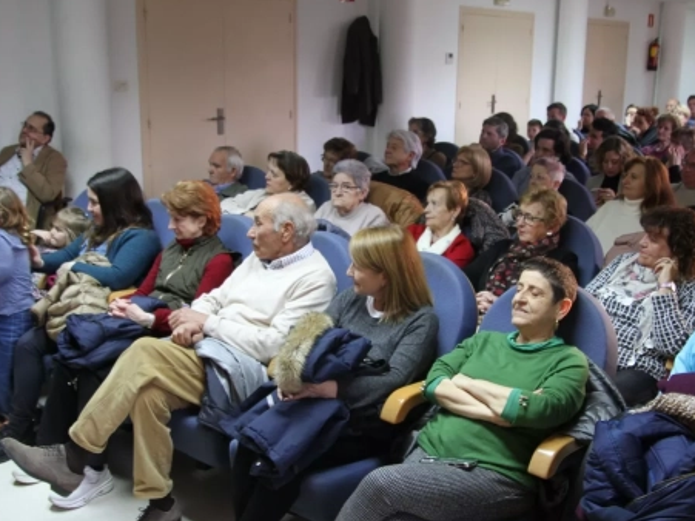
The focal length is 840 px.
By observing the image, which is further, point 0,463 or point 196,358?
point 0,463

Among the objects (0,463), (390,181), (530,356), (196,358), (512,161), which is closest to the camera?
(530,356)

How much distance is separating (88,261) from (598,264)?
2.23m

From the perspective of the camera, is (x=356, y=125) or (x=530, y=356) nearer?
(x=530, y=356)

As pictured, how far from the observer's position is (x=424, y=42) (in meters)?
9.08

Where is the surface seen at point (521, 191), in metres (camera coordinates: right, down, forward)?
(1.18, -0.46, 5.60)

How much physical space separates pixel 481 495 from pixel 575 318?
2.17 feet

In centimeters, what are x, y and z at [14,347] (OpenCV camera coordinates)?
(-139, 36, 356)

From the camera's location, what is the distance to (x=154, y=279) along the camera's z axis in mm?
3613

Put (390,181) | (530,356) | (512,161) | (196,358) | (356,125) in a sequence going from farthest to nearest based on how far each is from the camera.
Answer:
(356,125), (512,161), (390,181), (196,358), (530,356)

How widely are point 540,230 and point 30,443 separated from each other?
230 centimetres

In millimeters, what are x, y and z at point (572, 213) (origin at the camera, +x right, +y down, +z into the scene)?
(1341, -280, 4922)

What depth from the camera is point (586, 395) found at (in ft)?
7.82

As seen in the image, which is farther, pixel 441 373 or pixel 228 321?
pixel 228 321

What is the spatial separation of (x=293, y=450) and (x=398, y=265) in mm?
703

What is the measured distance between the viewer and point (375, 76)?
27.6 ft

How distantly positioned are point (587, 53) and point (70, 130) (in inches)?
322

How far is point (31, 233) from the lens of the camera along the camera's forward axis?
12.2 ft

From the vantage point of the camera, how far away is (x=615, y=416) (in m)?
2.32

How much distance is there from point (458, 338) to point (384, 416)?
430 millimetres

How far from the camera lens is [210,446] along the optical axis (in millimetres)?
2828

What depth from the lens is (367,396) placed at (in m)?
2.61

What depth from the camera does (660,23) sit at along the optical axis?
1361 centimetres
